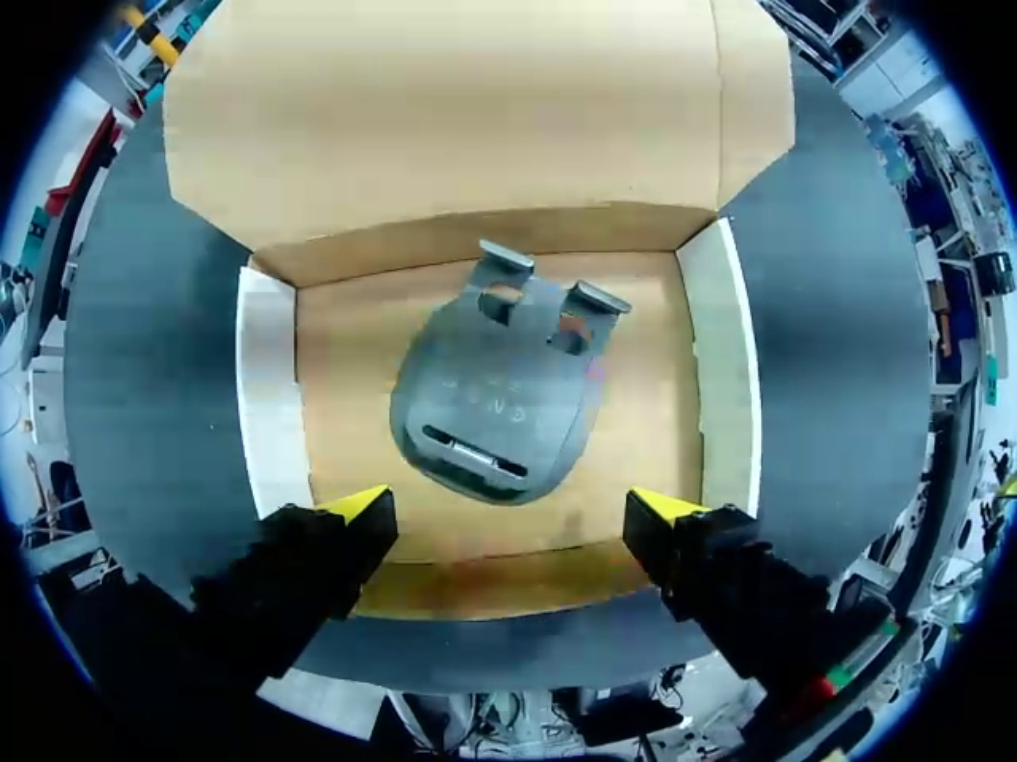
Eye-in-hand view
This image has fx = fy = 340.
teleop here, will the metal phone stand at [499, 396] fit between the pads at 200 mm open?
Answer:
Yes
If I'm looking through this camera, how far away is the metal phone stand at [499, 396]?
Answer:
Approximately 12.1 cm
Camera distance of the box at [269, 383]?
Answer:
Approximately 11.4 cm
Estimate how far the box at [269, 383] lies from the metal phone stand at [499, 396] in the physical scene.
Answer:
Approximately 9.7 cm
